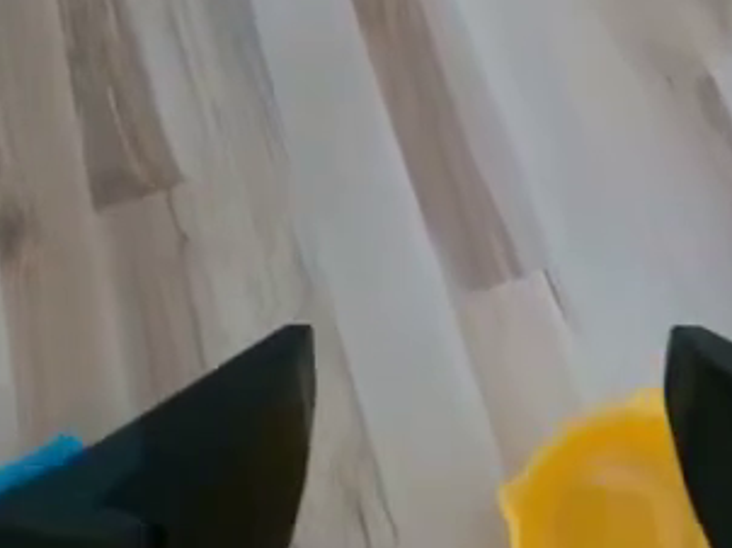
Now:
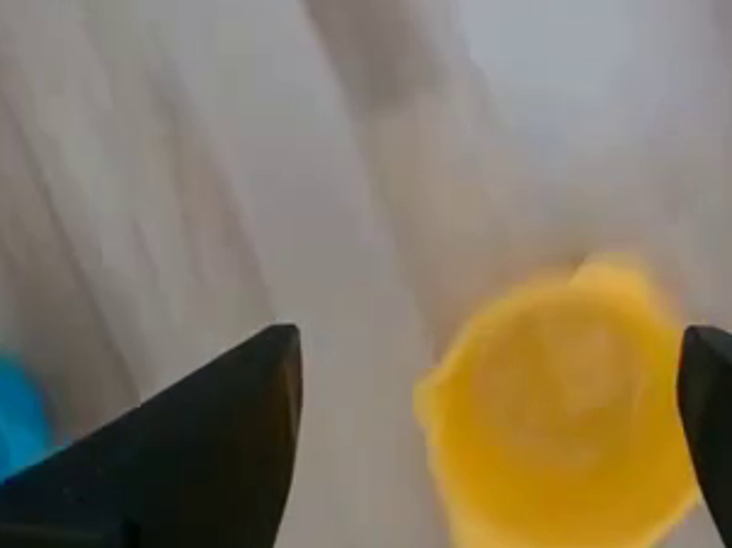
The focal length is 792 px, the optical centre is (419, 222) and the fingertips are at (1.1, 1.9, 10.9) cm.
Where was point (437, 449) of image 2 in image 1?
[512, 535]
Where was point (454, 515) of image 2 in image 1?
out of view
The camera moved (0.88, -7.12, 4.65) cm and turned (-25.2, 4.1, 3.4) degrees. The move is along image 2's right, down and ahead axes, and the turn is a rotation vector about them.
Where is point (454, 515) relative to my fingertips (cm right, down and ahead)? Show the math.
Match in image 1: out of view, so can't triangulate
Estimated depth ≈ 20.0 cm
Right of the camera = (x - centre x) * depth / focal length = (454 - 419) * 20.0 / 792 = 0.9 cm
Down from the camera = (y - centre y) * depth / focal length = (515 - 222) * 20.0 / 792 = 7.4 cm
From the fingertips = (right, down, depth) - fingertips = (0.9, 7.4, 20.0) - (1.1, 1.9, 10.9) = (-0.2, 5.5, 9.1) cm
If I closed now, would that point be between the fingertips? no
